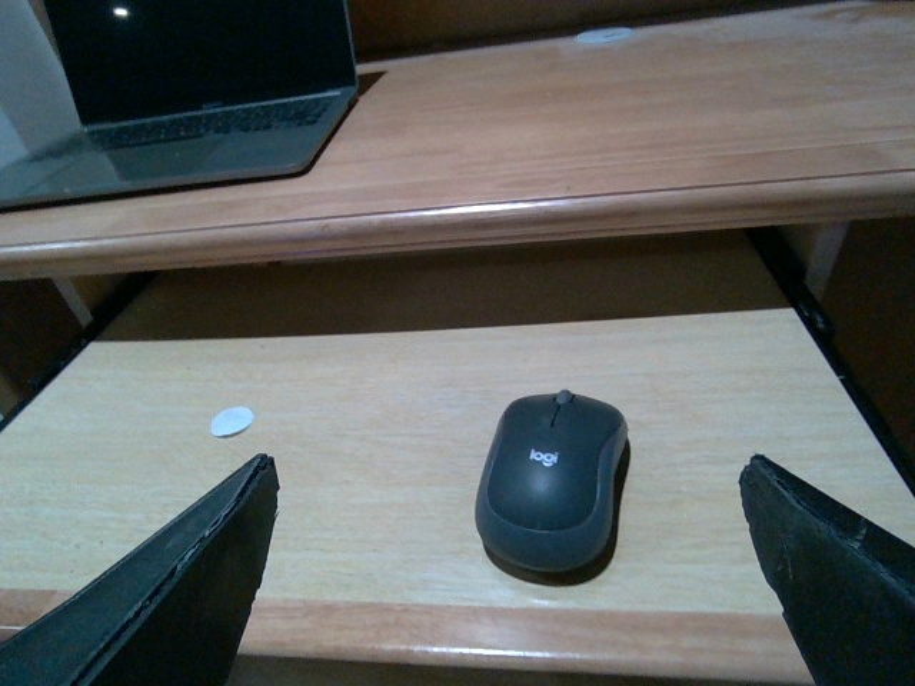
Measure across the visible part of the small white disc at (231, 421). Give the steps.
Physical span ≈ 2.6 cm
Edges: (210, 425), (254, 417)
Span in pixels = sqrt((254 - 210)^2 + (425 - 417)^2) = 45 px
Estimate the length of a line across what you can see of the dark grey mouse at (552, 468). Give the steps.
Physical span ≈ 8.3 cm
Edges: (536, 573), (565, 389)
Span in pixels = sqrt((565 - 536)^2 + (573 - 389)^2) = 186 px
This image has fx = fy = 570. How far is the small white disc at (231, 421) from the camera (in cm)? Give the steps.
Distance = focal length * physical span / span in pixels = 570 * 2.6 / 45 = 32.9 cm
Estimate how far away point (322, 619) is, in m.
0.212
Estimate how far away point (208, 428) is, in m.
0.330
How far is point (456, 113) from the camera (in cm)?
47.0
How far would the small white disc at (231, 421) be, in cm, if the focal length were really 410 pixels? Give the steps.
Distance = focal length * physical span / span in pixels = 410 * 2.6 / 45 = 23.7 cm
